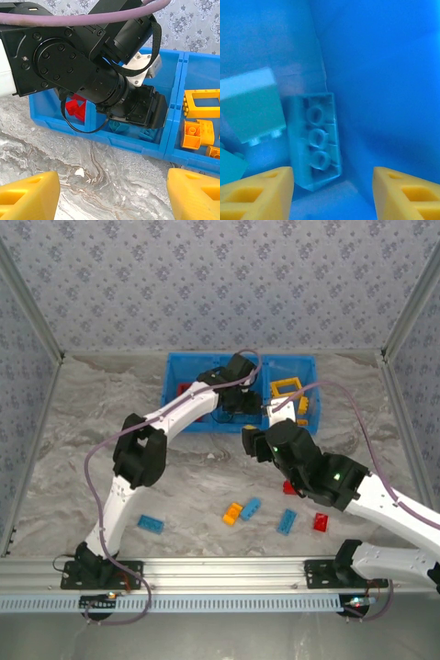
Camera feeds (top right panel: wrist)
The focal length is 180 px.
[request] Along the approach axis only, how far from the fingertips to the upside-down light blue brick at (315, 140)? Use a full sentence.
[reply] The fingertips would draw even with the upside-down light blue brick at (315, 140) after a forward move of 40mm.
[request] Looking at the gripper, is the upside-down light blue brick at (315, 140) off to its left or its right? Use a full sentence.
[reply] Relative to the gripper, the upside-down light blue brick at (315, 140) is on the left.
